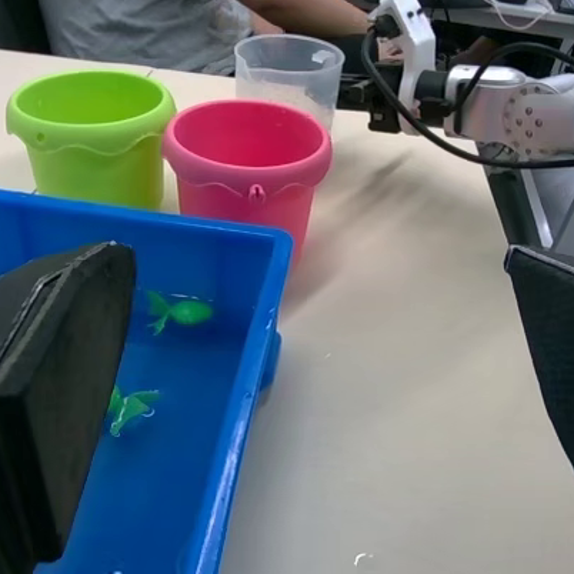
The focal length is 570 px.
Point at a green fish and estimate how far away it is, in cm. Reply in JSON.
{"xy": [187, 313], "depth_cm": 33.2}
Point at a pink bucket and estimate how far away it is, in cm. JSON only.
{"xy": [242, 142], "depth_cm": 44.1}
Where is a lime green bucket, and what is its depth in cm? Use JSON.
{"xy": [89, 127], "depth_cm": 36.3}
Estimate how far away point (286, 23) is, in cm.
88.1
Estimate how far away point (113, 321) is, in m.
0.087
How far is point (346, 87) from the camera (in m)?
0.518
